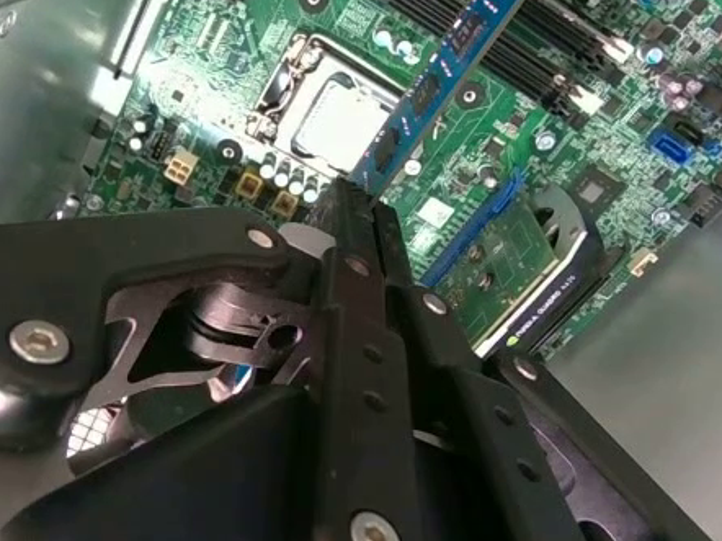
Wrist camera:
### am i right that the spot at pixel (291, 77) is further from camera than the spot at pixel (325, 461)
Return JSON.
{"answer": true}

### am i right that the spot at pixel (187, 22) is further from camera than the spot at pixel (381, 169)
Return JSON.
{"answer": true}

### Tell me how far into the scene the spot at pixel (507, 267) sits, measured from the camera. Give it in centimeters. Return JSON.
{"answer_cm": 25.7}

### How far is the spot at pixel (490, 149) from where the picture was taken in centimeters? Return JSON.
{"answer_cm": 28.3}

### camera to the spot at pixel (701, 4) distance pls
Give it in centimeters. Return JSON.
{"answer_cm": 25.3}

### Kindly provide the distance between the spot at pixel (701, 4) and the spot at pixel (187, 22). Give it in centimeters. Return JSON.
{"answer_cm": 19.9}

